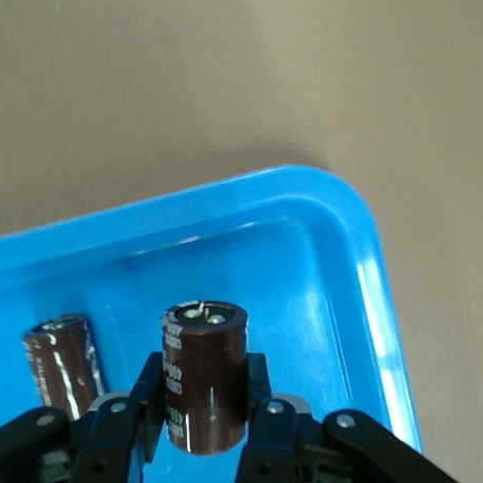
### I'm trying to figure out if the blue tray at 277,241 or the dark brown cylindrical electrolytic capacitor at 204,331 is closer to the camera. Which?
the dark brown cylindrical electrolytic capacitor

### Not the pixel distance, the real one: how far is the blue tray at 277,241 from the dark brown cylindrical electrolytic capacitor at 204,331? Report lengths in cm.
8.2 centimetres

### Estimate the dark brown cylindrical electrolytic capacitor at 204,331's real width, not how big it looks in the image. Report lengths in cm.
2.7 centimetres

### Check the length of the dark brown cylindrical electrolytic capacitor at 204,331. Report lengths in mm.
51 millimetres

